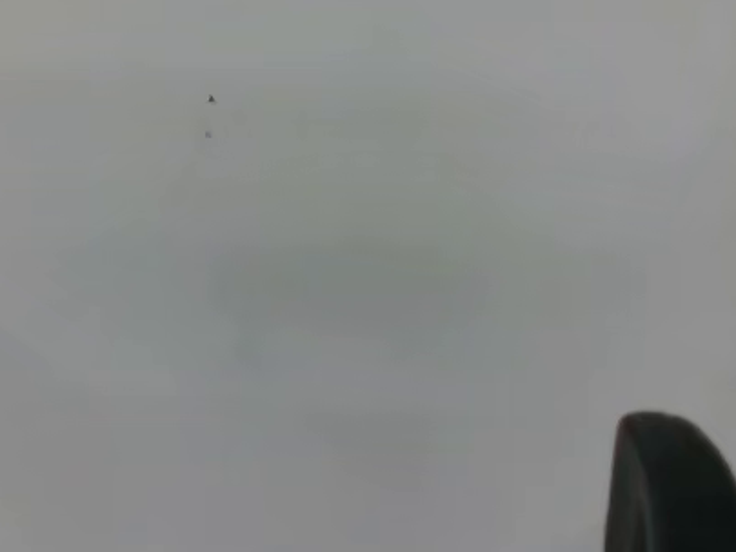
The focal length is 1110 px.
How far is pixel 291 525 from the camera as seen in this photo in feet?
1.509

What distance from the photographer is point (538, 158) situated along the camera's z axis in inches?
20.97

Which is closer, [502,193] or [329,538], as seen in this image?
[329,538]

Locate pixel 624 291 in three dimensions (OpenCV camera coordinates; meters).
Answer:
(0.115, 0.007, 0.504)

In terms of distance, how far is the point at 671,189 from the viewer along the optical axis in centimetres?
52.6

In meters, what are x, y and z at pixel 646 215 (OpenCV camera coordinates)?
(0.129, -0.028, 0.521)

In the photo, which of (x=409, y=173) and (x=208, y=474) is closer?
(x=208, y=474)

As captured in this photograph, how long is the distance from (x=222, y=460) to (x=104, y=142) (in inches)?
6.66

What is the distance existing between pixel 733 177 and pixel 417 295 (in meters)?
0.161

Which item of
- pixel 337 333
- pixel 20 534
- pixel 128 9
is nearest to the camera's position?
pixel 20 534

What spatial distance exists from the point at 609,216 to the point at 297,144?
0.496 feet

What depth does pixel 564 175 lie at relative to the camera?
1.736 feet

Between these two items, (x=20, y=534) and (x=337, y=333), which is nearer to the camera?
(x=20, y=534)

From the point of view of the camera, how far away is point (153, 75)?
0.550 metres

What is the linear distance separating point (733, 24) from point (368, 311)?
0.793 ft

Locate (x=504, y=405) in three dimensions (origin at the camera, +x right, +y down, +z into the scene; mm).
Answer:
(58, 56, 482)

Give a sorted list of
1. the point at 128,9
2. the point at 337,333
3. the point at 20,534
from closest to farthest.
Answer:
the point at 20,534, the point at 337,333, the point at 128,9

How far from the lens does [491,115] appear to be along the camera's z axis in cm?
54.2

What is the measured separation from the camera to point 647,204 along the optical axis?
20.59 inches

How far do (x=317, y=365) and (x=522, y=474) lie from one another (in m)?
0.098

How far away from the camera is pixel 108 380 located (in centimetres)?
48.4

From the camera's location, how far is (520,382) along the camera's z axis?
1.595ft
